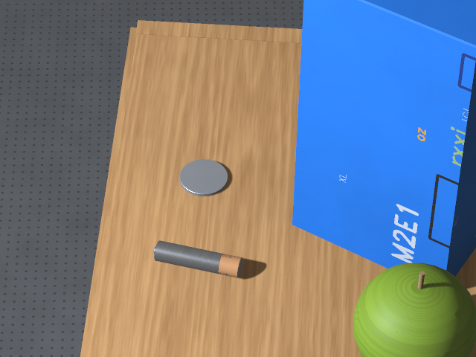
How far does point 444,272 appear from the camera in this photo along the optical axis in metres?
0.923

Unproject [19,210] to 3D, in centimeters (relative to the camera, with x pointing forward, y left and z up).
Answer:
(267.1, 29.9, -4.3)

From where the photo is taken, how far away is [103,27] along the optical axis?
293.0 cm

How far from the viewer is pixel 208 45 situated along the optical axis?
1.104 metres

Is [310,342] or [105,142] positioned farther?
[105,142]

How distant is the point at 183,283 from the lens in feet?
3.220

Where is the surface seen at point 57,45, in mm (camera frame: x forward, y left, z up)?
(2901, 269, 198)

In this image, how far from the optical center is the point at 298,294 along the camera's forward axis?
3.208 feet

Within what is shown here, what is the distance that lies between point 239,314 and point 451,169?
13.4 centimetres

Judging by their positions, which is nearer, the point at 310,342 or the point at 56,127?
the point at 310,342

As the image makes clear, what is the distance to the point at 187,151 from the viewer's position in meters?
1.046

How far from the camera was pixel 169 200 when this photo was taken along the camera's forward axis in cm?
102.1

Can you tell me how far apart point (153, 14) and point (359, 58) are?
6.783ft

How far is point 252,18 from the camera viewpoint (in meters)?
2.950

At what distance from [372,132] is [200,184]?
13.1cm

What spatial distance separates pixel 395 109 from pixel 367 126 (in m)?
0.022

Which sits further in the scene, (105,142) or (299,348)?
(105,142)

